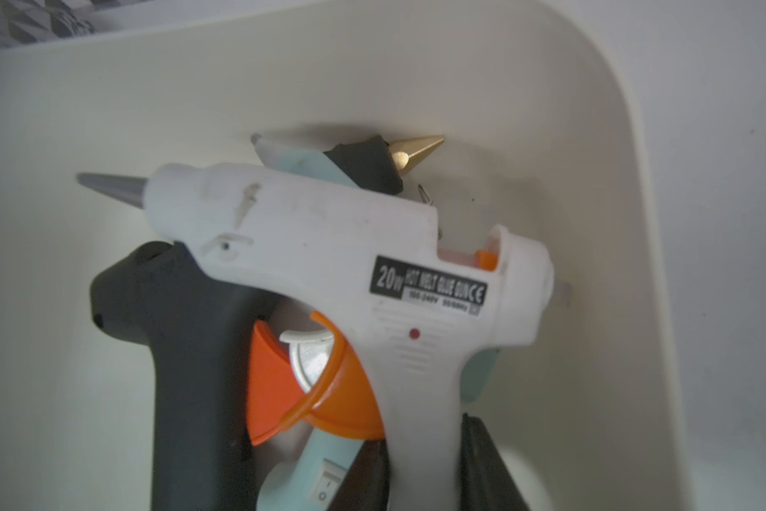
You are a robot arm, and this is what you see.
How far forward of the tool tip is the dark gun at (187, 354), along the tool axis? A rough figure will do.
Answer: 2 cm.
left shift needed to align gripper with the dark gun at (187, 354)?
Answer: Yes.
